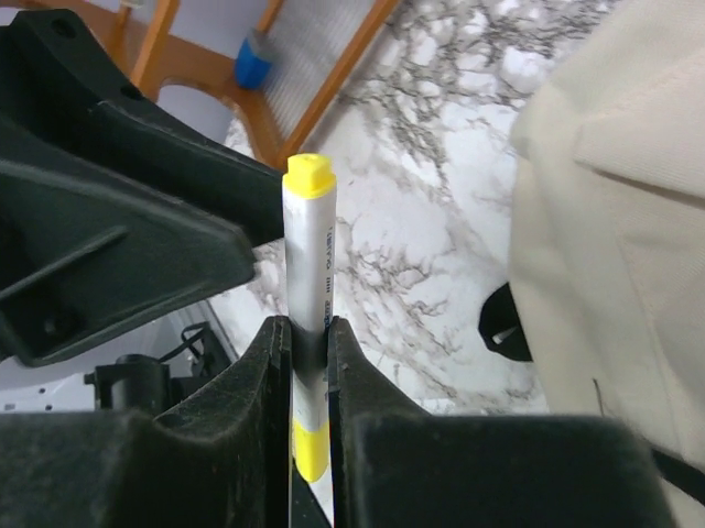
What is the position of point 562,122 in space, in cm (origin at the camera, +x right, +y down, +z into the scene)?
(9.1, -6.1, 21.1)

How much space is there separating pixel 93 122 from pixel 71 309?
0.058 m

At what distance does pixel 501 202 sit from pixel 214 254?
0.227 metres

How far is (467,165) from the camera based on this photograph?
0.320m

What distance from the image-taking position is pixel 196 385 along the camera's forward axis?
51.5 cm

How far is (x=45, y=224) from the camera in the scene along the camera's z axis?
0.126 metres

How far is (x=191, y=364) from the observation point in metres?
0.607

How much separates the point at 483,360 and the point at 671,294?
0.449 feet

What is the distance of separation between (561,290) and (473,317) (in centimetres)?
8.8

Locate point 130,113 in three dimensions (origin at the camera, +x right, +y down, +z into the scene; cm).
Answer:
(-6.7, -4.6, 14.2)

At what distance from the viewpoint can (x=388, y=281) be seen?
1.201ft

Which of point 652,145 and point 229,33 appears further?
point 229,33

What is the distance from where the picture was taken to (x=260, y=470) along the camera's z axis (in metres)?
0.075

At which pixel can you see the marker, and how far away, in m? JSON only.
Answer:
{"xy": [306, 253], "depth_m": 0.118}

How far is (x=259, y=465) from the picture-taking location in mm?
75

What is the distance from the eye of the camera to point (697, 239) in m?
0.164

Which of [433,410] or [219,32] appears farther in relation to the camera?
[219,32]

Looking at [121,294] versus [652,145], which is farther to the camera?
[652,145]
